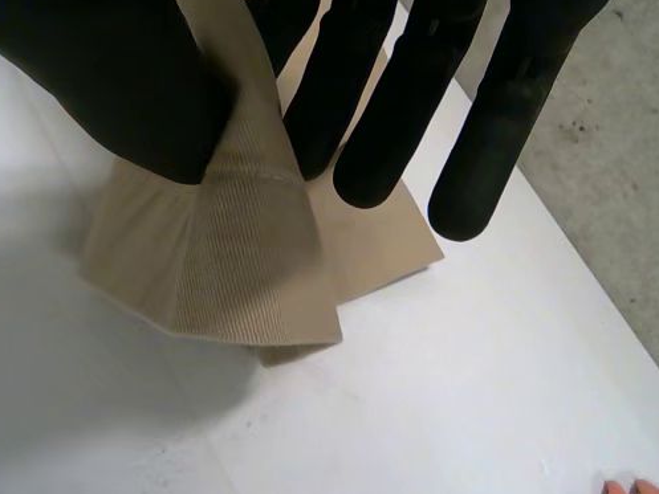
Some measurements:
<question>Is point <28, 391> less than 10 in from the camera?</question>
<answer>yes</answer>
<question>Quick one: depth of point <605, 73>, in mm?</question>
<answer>558 mm.</answer>
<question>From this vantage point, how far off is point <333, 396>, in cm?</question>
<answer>The camera is 20.4 cm from point <333, 396>.</answer>
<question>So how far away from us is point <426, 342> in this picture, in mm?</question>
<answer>The depth is 268 mm.</answer>
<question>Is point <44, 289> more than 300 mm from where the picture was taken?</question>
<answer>no</answer>
